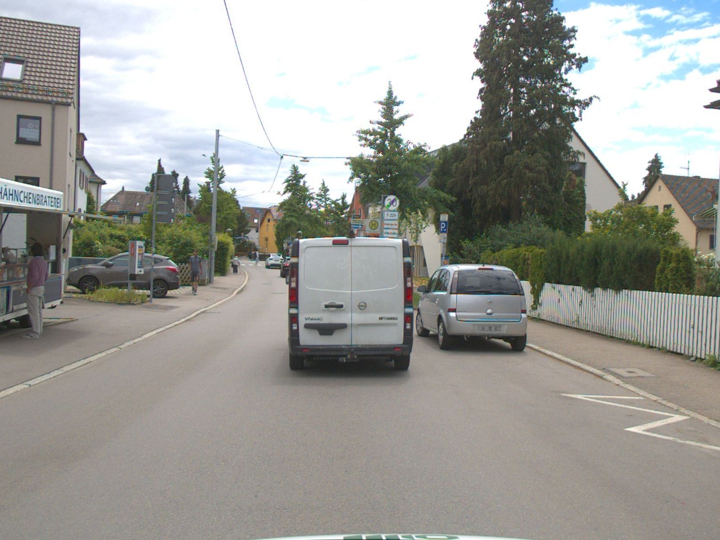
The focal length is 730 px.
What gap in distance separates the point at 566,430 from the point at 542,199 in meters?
25.1

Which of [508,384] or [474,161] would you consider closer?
[508,384]

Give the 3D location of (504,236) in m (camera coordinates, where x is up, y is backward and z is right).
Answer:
(1.30, -29.60, 5.89)

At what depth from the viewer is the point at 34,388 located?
30.4 feet

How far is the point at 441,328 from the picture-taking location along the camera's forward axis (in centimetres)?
1446

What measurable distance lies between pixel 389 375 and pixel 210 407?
10.4 feet

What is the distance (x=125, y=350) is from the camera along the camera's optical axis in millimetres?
13364

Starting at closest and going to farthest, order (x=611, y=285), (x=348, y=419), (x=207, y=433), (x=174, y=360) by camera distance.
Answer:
(x=207, y=433), (x=348, y=419), (x=174, y=360), (x=611, y=285)

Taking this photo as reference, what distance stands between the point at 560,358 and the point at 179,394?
705cm

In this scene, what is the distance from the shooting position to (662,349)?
45.6 ft

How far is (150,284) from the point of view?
1150 inches

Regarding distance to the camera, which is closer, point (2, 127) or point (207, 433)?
point (207, 433)

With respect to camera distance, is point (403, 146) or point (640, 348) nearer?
point (640, 348)

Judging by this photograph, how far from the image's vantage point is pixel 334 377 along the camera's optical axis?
34.0ft

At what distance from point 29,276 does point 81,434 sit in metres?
8.71

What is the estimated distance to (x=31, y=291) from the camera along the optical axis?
529 inches

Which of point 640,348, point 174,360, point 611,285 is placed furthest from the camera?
point 611,285

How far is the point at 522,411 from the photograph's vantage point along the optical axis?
804 cm

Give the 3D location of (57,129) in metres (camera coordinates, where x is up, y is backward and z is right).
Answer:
(6.49, -35.16, -14.62)

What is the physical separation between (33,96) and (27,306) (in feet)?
79.9

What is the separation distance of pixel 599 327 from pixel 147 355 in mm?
10295

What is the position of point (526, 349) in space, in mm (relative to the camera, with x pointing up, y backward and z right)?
(-1489, -14170, 3242)

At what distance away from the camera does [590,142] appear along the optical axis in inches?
2189
